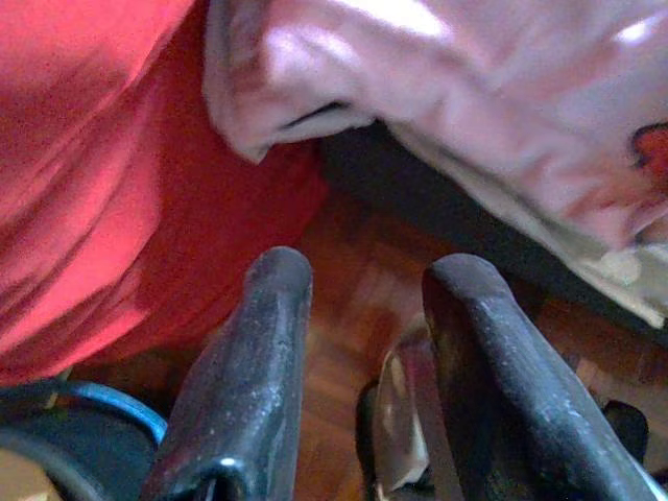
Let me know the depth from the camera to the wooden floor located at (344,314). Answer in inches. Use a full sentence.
The distance between the camera and the wooden floor located at (344,314) comes out to 24.1 inches.

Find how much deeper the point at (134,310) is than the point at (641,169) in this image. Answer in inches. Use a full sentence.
Subtracting the depth of the point at (641,169) from that of the point at (134,310) gives 5.2 inches.

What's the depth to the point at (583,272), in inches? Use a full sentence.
The distance between the lens and the point at (583,272) is 14.8 inches.

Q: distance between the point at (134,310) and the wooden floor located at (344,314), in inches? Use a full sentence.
A straight line from the point at (134,310) to the wooden floor located at (344,314) would be 12.7 inches long.

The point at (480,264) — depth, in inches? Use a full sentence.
The point at (480,264) appears at a camera distance of 3.6 inches.

